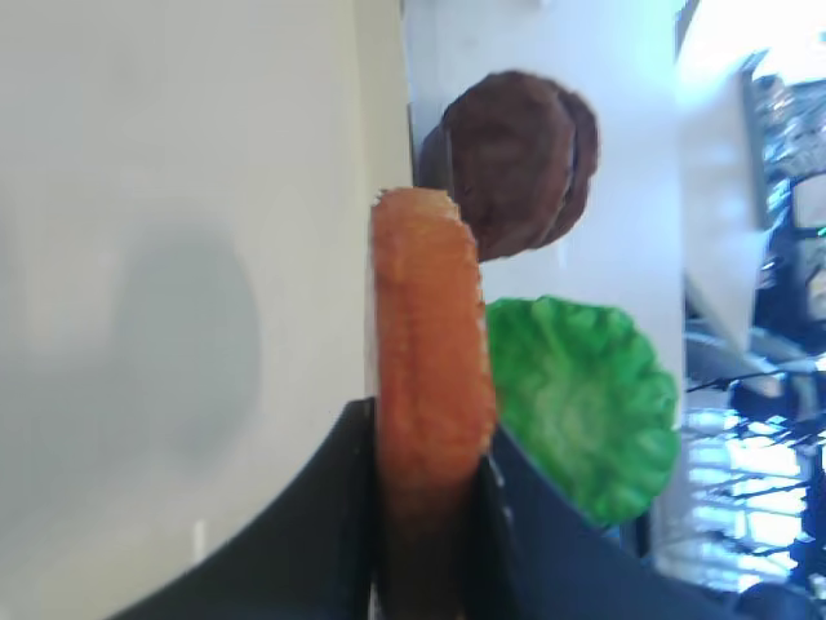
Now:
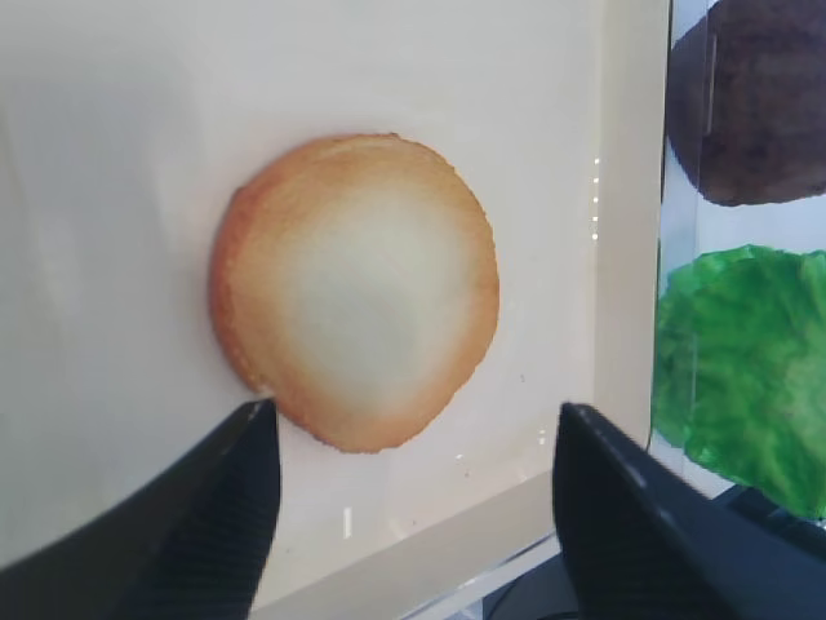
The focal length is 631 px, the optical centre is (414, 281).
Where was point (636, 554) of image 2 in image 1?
on the gripper
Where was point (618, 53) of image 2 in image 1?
[375, 142]
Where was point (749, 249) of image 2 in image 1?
[499, 301]
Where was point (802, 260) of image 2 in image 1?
[531, 304]
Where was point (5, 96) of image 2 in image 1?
out of view
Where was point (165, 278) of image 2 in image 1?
out of view
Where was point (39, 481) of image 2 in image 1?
out of view
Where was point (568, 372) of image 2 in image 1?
hidden
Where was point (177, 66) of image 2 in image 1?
out of view
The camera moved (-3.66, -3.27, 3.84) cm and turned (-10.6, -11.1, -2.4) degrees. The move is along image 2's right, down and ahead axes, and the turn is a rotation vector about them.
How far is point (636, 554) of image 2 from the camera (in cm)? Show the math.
Match in image 1: it moves with the camera, so can't triangulate
Estimated depth ≈ 8.2 cm
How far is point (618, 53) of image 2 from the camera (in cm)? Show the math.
Match in image 1: (375, 142)
Lens distortion: small
Corrected for the turn = (375, 142) rotated by (10.6, 11.1, 2.4) degrees = (508, 12)
Parallax in x = 508 − 618 = -110 px
Pixels from centre = 508 − 414 = 94 px
Depth = (focal length × move right − pixels from centre × move ahead) / parallax = (631 × (-3.66) − 94 × 3.84) / (-110) = (-2309.46 − 360.96) / (-110) = -2670.42 / (-110) = 24.3 cm
